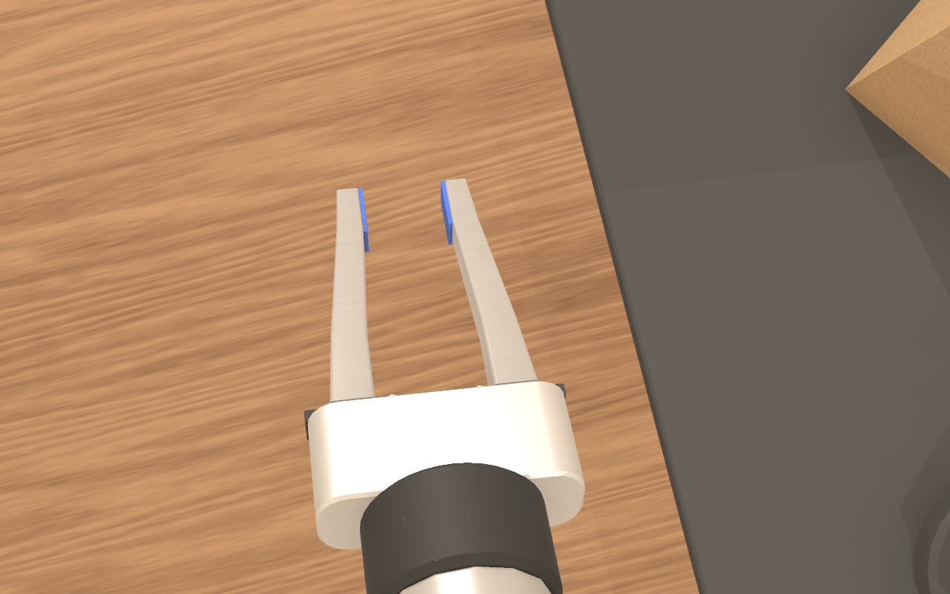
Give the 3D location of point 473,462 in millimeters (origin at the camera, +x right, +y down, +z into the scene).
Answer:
(0, 61, 534)

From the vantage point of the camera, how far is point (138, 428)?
1518 millimetres

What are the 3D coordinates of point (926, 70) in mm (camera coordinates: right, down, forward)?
(223, -112, 715)

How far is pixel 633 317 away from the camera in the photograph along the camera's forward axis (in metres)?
0.835

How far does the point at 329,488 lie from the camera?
52.7 centimetres

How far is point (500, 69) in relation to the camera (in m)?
1.520

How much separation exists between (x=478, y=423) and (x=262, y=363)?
99.8cm

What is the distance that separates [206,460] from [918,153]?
2.968ft

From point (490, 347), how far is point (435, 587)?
0.125 meters

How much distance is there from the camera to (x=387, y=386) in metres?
1.517

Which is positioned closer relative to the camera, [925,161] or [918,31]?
[918,31]

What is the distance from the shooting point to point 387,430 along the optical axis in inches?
21.38

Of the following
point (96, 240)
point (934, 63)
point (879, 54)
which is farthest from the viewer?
point (96, 240)

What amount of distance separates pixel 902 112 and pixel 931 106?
1.67 inches

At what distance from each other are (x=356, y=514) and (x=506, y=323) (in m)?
0.108

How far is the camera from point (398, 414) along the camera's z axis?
548mm

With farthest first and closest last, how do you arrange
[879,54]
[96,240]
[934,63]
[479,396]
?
[96,240]
[879,54]
[934,63]
[479,396]

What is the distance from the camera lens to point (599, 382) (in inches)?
59.69

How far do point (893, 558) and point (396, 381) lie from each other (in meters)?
0.759

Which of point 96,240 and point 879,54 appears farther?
point 96,240

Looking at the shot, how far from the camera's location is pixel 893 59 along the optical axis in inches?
29.09

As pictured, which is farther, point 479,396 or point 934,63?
point 934,63

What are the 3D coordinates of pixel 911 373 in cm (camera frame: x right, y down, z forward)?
(25.1, 4.4, 83.3)
